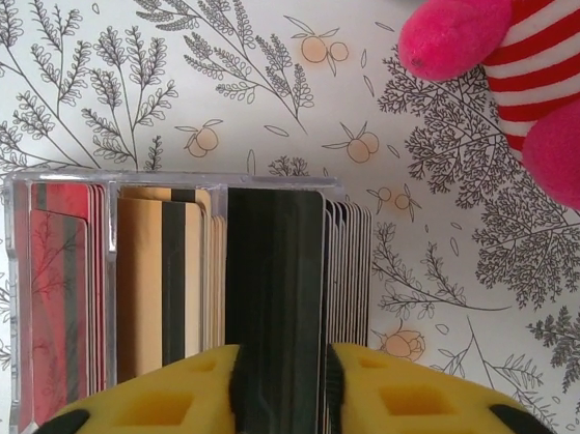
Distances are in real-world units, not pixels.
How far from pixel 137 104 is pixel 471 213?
0.156 metres

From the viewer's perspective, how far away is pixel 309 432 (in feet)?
0.340

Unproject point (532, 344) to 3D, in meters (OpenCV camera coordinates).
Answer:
(0.118, 0.062, 0.198)

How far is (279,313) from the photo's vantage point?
4.20 inches

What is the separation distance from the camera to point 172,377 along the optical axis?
73mm

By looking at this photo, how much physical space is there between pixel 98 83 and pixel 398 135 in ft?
0.426

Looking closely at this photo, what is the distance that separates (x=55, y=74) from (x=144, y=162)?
50mm

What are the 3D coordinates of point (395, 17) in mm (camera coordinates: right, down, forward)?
(47, -88, 177)

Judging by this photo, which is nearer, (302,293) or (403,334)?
(302,293)

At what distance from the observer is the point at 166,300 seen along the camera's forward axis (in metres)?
0.121

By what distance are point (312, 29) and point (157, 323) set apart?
0.438 ft

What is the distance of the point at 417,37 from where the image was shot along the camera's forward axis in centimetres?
12.6

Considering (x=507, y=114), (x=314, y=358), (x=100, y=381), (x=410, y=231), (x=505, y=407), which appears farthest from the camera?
(x=410, y=231)

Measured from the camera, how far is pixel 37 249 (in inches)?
4.86

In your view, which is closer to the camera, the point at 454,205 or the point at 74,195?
the point at 74,195

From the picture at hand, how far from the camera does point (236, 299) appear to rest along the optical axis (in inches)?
4.53

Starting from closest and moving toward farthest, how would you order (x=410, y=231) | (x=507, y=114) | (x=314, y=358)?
(x=314, y=358)
(x=507, y=114)
(x=410, y=231)

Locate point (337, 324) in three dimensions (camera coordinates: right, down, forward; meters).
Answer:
(0.012, 0.027, 0.102)

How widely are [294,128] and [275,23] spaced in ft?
0.149

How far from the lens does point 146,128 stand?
166mm

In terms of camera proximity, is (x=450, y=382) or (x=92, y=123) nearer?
(x=450, y=382)

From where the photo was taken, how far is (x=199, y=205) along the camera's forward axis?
0.376 ft

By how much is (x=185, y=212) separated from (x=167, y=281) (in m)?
0.022
